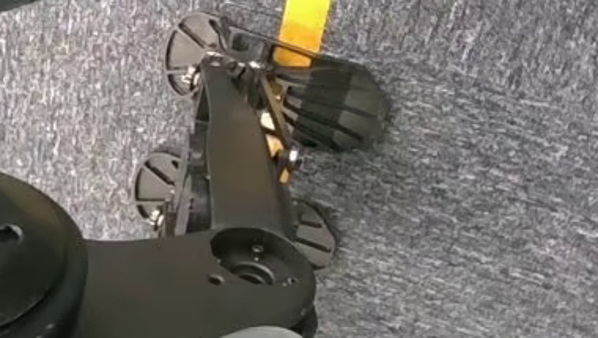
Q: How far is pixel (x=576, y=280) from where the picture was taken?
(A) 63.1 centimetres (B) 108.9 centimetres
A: (A)
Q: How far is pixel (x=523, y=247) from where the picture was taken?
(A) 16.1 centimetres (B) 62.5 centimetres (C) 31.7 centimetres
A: (B)
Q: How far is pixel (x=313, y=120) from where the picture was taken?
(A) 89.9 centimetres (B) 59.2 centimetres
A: (B)
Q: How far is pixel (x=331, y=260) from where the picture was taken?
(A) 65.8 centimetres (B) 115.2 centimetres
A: (A)
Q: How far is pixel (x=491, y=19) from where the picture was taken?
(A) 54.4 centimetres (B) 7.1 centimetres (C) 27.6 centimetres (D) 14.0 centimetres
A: (A)
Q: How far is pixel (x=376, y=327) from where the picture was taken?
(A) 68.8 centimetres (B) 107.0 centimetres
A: (A)
